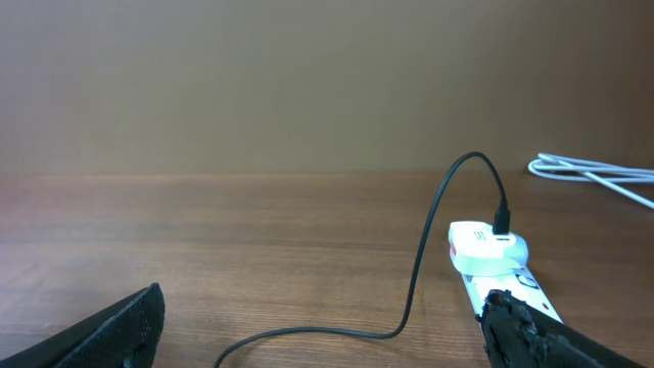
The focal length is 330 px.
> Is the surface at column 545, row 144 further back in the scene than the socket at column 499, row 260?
Yes.
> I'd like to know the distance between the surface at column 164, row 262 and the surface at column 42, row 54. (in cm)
48.5 centimetres.
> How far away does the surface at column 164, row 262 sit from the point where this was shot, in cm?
41.7 centimetres.
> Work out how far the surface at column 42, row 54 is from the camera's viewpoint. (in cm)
59.3 centimetres.
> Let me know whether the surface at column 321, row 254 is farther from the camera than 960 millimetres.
No.
